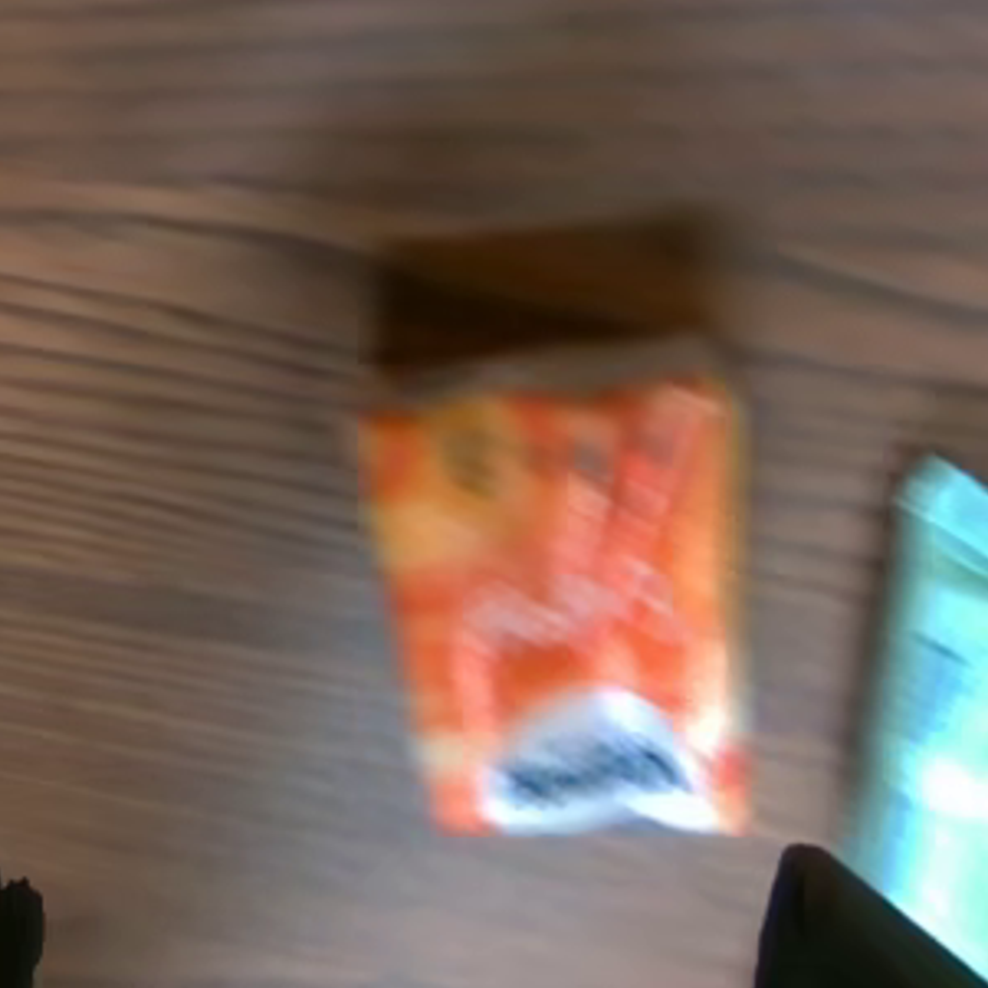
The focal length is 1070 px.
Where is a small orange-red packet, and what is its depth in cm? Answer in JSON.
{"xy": [549, 467], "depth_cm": 14.3}
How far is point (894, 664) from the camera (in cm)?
17.5
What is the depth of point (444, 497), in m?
0.147
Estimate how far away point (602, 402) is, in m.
0.139
